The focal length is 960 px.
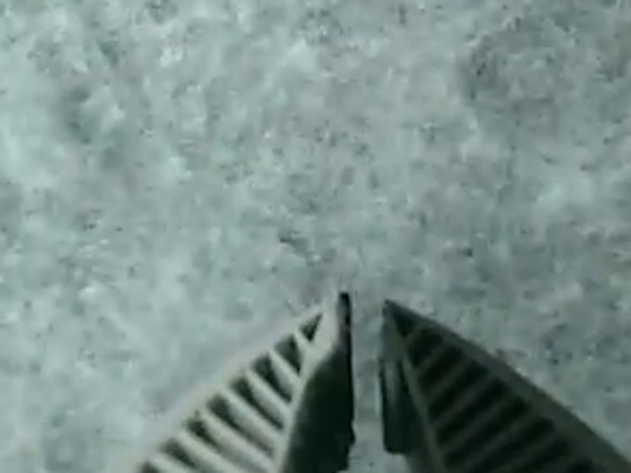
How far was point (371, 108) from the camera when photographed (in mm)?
149

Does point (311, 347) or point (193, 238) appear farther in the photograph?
point (193, 238)

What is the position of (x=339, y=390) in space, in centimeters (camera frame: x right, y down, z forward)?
(0.3, 1.9, 12.0)

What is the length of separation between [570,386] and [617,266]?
1.9 cm

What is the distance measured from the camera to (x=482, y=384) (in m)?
0.109

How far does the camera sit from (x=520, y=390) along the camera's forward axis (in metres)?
0.107

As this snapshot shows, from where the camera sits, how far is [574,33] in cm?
14.7

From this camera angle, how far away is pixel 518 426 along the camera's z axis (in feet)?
0.333

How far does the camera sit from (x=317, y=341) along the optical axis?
12.0 cm

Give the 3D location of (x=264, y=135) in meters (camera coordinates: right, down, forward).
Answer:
(-0.008, -0.015, 0.151)

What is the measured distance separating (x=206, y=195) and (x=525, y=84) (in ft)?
0.170

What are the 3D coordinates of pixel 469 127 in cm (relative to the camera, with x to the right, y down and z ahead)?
(2.3, -1.7, 14.6)

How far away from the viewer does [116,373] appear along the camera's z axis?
14.8cm

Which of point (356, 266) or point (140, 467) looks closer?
point (140, 467)

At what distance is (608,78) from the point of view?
145mm

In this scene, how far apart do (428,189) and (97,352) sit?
2.15 inches

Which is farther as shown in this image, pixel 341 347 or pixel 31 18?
pixel 31 18

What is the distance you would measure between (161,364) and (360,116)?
0.156 ft

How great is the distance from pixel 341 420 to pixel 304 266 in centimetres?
3.1

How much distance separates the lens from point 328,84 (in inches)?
5.95
